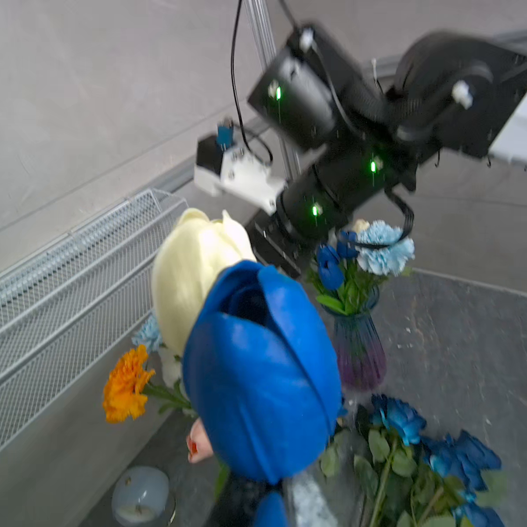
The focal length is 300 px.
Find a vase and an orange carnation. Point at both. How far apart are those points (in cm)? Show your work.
Vase: at (361, 355), depth ≈ 55.3 cm
Orange carnation: at (124, 401), depth ≈ 31.5 cm
Difference across the image ≈ 32.6 cm
Depth difference = 55.3 - 31.5 = 23.8 cm
Total distance = sqrt(difference across the image^2 + depth difference^2) = sqrt(32.6^2 + 23.8^2) = 40.4 cm
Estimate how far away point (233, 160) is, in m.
0.278
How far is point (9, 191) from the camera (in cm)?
42.9
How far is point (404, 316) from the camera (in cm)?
70.6
